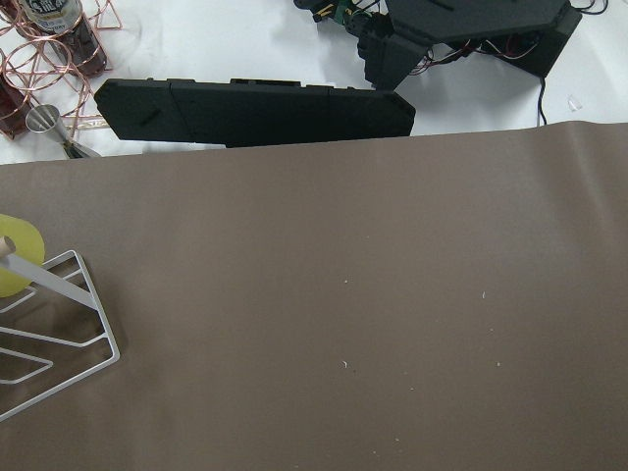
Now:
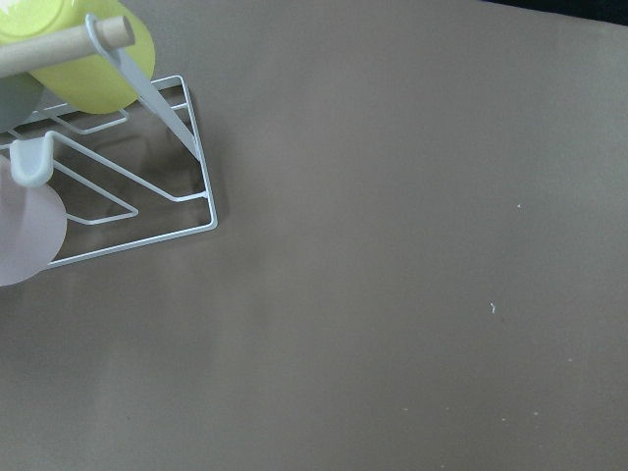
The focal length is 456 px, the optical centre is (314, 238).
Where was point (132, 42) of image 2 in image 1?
[13, 250]
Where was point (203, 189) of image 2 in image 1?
[103, 331]
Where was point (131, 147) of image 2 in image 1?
[42, 313]
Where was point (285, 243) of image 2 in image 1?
[176, 357]
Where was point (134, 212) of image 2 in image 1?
[50, 364]
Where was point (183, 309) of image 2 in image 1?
[102, 433]
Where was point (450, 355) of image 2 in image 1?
[321, 411]
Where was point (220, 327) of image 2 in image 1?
[134, 439]
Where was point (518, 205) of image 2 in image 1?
[345, 282]
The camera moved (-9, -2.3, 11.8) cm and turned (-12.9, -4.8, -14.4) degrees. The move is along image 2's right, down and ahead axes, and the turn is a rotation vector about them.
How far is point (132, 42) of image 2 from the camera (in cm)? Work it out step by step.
In image 1: (13, 250)
Lens distortion: small
With the camera's turn undone = (13, 250) rotated by (12.9, 4.8, 14.4) degrees = (74, 79)
Parallax in x = 74 − 132 = -58 px
Pixels from centre = 74 − 314 = -240 px
Depth = (focal length × move right − pixels from centre × move ahead) / parallax = (456 × (-9) − (-240) × 11.8) / (-58) = (-4104 − (-2832)) / (-58) = -1272 / (-58) = 21.9 cm
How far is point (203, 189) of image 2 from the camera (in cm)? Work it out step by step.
In image 1: (103, 331)
Lens distortion: small
With the camera's turn undone = (103, 331) rotated by (12.9, 4.8, 14.4) degrees = (146, 179)
Parallax in x = 146 − 203 = -57 px
Pixels from centre = 146 − 314 = -168 px
Depth = (focal length × move right − pixels from centre × move ahead) / parallax = (456 × (-9) − (-168) × 11.8) / (-57) = (-4104 − (-1982.4)) / (-57) = -2121.6 / (-57) = 37.2 cm
